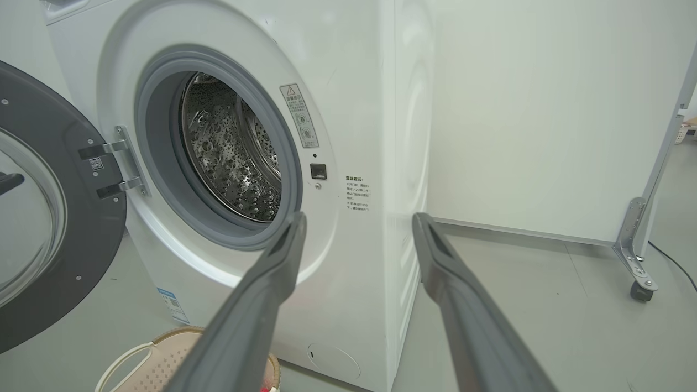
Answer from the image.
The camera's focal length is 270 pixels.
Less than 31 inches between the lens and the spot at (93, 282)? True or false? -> true
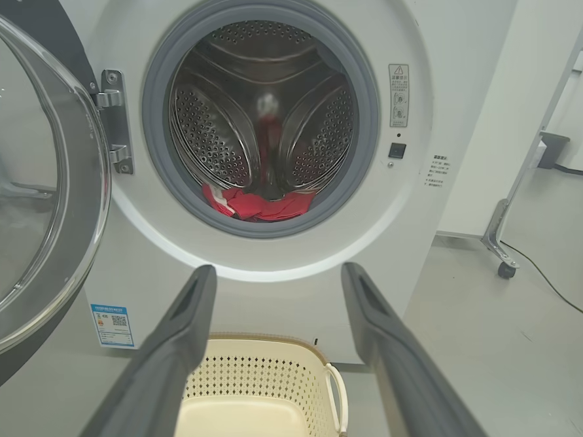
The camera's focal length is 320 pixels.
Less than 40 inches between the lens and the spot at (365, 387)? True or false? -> true
